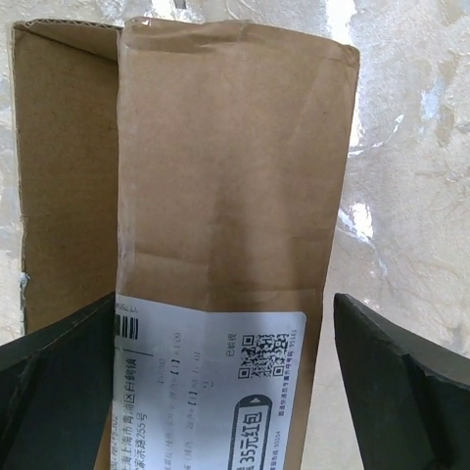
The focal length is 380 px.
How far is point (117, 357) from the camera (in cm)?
11.7
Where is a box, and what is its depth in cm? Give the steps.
Location: (66, 77)
Opposite edges: (22, 211), (328, 255)
Size in the image = √((328 − 22)² + (255 − 211)²) = 309 px
Physical size ≈ 10.0 cm
Distance = focal length × physical size ÷ size in the image = 380 × 10.0 ÷ 309 = 12.3 cm
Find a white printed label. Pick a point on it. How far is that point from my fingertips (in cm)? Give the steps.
Where the fingertips would meet: pixel (230, 301), depth ≈ 14.8 cm
White printed label: pixel (205, 389), depth ≈ 11.3 cm
Ahead = object depth − fingertip depth = 11.3 − 14.8 = -3.5 cm
Right of the fingertips ≈ -0.6 cm
Down from the fingertips ≈ 2.0 cm
Distance = √(ahead² + right² + down²) = √((-3.5)² + (-0.6)² + 2.0²) = 4.1 cm
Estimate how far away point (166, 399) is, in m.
0.113
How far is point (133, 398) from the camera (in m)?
0.116
